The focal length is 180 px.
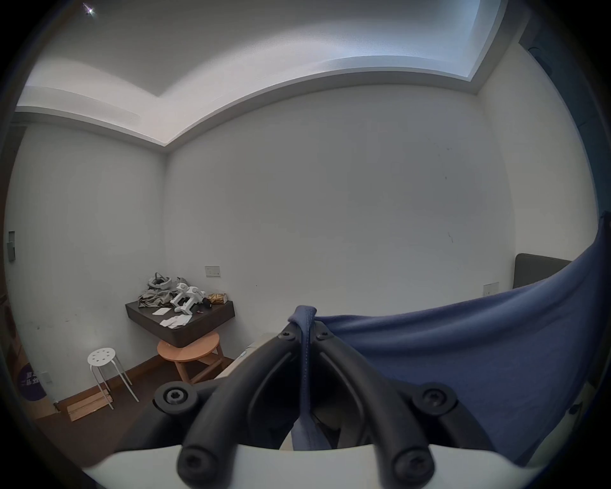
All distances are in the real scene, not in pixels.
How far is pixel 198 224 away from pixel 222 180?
45.0cm

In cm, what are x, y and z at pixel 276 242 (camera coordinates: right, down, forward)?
(-20.1, -1.7, 123.5)

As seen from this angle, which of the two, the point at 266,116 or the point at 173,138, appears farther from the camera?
the point at 173,138

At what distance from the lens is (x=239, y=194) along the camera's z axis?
1.300m

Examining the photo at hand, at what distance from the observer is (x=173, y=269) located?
1.576m

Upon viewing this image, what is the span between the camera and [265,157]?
122.9cm

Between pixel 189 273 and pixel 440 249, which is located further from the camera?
pixel 189 273

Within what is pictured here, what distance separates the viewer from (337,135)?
108.1cm

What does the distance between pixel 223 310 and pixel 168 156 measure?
188.7 centimetres

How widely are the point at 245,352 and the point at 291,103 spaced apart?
6.100 ft

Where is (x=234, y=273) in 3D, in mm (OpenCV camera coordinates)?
(-565, 227, 1348)

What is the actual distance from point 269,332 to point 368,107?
186.1 centimetres

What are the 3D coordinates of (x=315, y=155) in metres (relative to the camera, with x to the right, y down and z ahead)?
(0.068, -0.611, 1.128)

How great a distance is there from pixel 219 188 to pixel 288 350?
1.551m

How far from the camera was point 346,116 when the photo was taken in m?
1.052

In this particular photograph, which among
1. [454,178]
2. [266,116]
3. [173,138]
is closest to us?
[454,178]

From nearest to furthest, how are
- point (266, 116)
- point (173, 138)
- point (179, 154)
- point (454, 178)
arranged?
point (454, 178) → point (266, 116) → point (173, 138) → point (179, 154)

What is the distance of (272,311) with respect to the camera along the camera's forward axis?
1.277 m

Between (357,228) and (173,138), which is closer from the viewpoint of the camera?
(357,228)

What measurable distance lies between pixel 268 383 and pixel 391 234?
44.04 inches

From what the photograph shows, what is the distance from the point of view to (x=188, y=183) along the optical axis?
145.7 centimetres

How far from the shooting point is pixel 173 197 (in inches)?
60.16

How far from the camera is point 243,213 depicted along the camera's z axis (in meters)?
1.297
